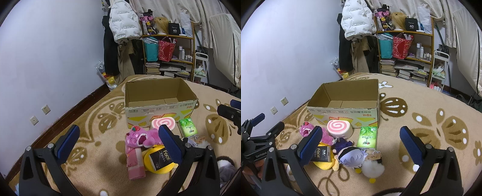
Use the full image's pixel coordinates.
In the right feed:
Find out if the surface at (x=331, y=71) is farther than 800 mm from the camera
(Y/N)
Y
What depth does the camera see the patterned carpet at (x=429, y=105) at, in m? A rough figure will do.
0.33 m
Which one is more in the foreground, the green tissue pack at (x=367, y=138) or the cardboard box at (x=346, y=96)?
the green tissue pack
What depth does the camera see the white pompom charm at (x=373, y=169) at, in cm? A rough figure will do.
18 cm
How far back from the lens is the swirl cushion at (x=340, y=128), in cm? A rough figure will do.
27 cm
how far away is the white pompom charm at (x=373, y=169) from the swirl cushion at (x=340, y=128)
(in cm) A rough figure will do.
16 cm
